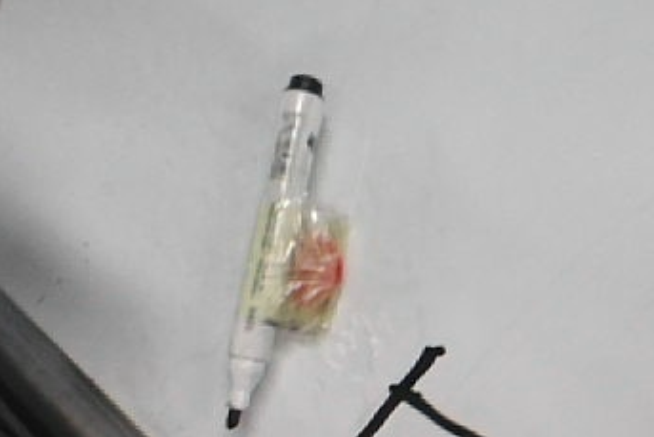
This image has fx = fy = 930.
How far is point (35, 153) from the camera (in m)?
0.428
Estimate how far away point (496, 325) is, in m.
0.313
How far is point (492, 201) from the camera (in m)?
0.323
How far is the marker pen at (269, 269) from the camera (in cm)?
33.4
